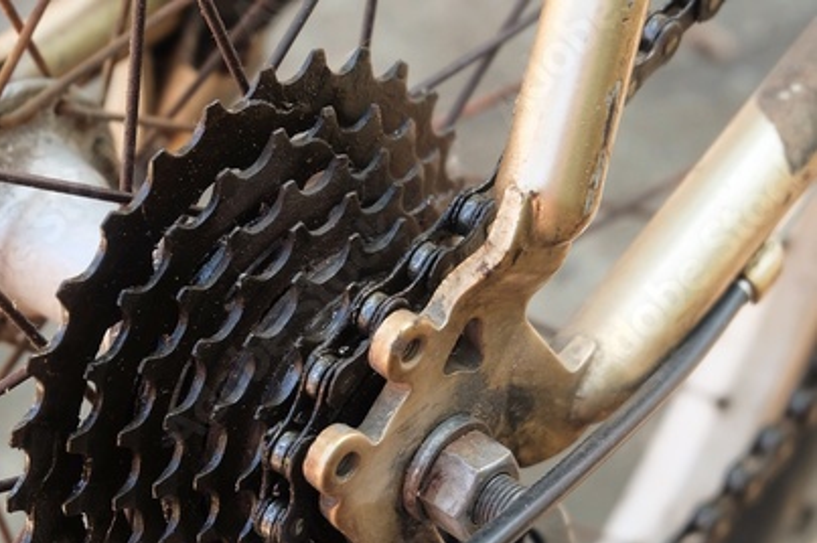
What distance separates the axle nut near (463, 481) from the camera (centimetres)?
That's 33.3 centimetres.
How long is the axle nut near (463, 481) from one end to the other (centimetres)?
Estimated 1.6 centimetres.
